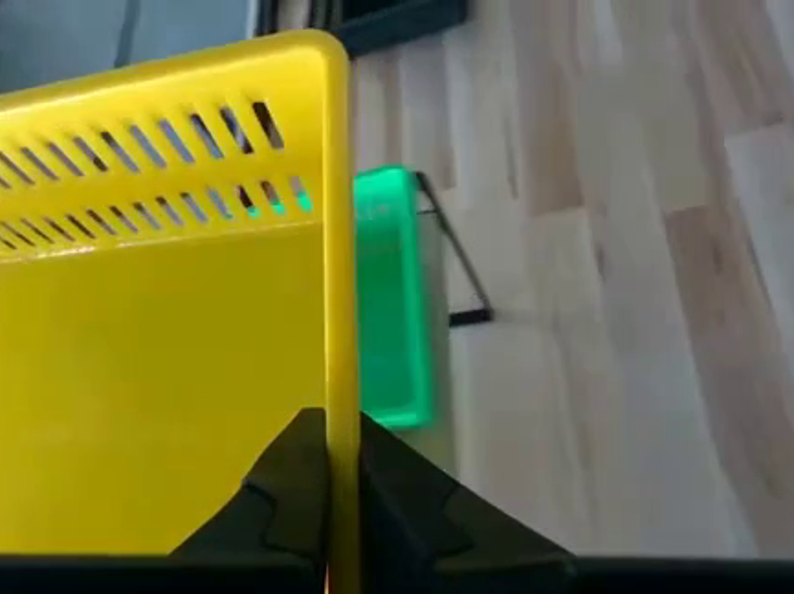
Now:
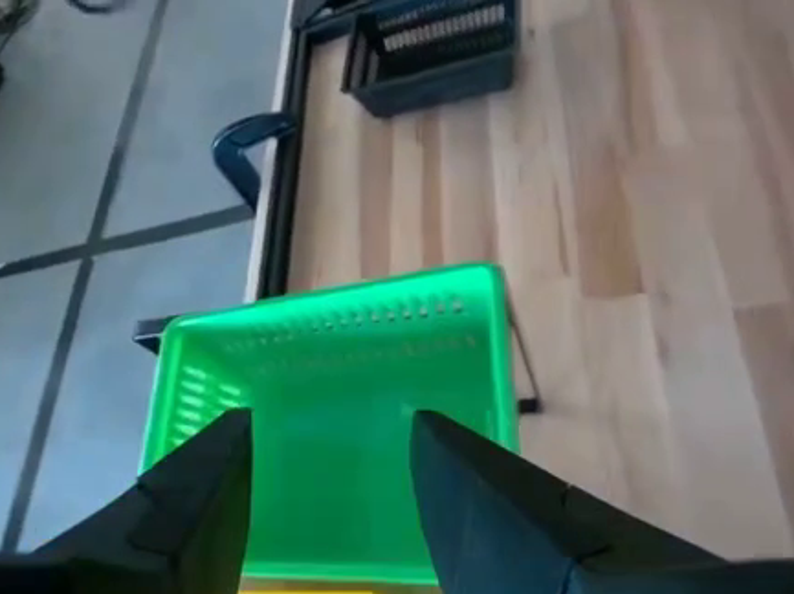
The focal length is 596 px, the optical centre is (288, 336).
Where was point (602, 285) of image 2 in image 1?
[546, 201]
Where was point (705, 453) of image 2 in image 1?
[634, 344]
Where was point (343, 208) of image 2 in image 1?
hidden
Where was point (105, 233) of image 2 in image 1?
hidden
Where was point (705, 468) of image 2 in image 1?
[633, 357]
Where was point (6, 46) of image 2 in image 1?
out of view
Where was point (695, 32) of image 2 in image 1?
out of view
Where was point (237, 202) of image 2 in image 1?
hidden
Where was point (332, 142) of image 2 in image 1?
hidden
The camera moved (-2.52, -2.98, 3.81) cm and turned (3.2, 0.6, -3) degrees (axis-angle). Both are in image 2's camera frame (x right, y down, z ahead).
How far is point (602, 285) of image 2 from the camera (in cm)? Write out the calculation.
Match in image 1: (546, 201)
Lens distortion: small
With the camera's turn undone = (546, 201) rotated by (-3.2, -0.6, 3) degrees = (542, 249)
Shift in x = 542 − 602 = -60 px
Pixels from centre = 542 − 288 = 254 px
Depth = (focal length × move right − pixels from centre × move ahead) ÷ shift = (596 × (-2.52) − 254 × 3.81) ÷ (-60) = (-1501.92 − 967.74) ÷ (-60) = -2469.66 ÷ (-60) = 41.2 cm
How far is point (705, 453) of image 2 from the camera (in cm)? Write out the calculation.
Match in image 1: (634, 344)
Lens distortion: small
With the camera's turn undone = (634, 344) rotated by (-3.2, -0.6, 3) degrees = (625, 395)
Shift in x = 625 − 705 = -80 px
Pixels from centre = 625 − 288 = 337 px
Depth = (focal length × move right − pixels from centre × move ahead) ÷ shift = (596 × (-2.52) − 337 × 3.81) ÷ (-80) = (-1501.92 − 1283.97) ÷ (-80) = -2785.89 ÷ (-80) = 34.8 cm
